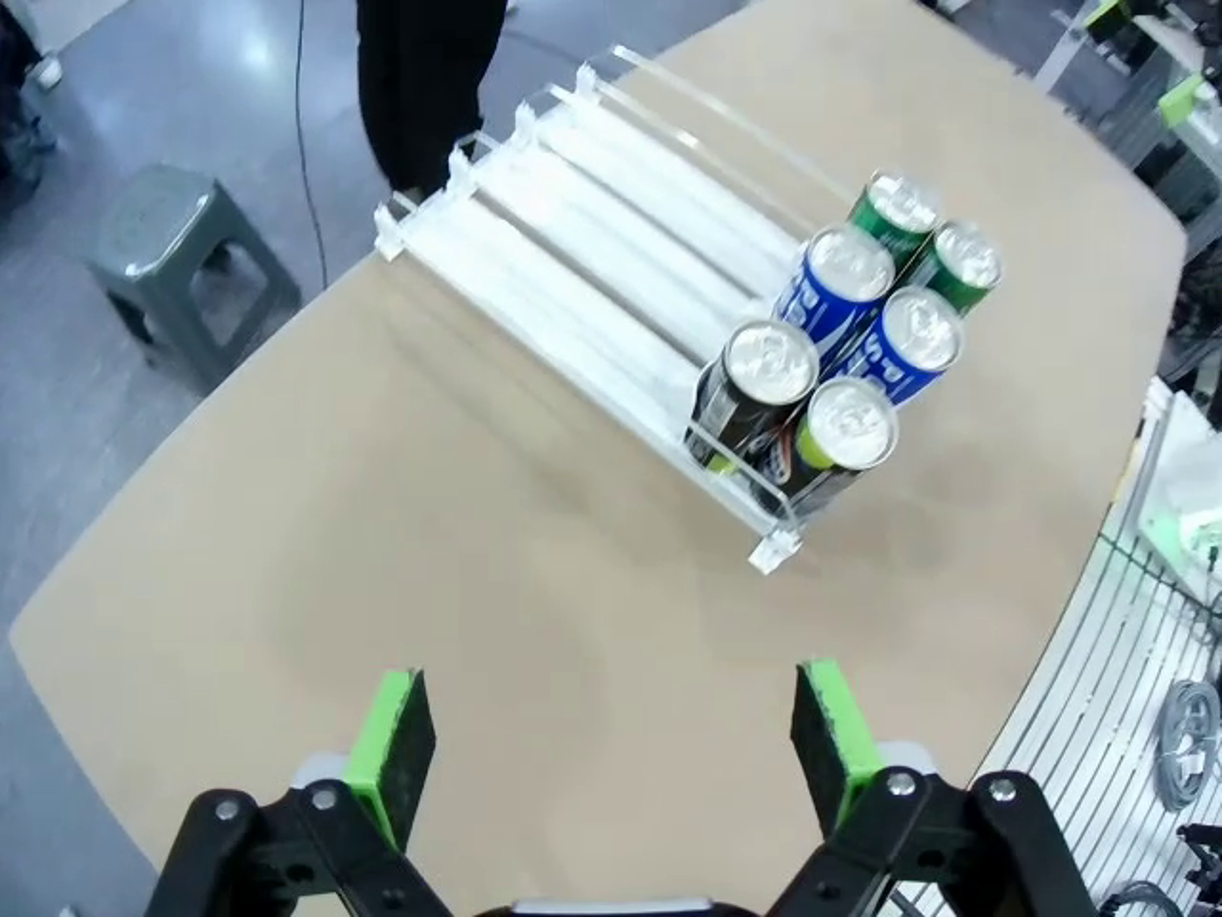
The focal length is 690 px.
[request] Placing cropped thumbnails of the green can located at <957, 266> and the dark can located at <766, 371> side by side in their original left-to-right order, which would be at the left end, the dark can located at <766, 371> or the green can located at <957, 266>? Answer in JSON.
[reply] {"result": "the dark can"}
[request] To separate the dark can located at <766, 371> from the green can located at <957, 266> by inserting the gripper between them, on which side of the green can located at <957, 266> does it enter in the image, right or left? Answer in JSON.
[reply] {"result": "left"}
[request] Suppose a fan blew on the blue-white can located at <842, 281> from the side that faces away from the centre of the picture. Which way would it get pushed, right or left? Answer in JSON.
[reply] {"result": "left"}
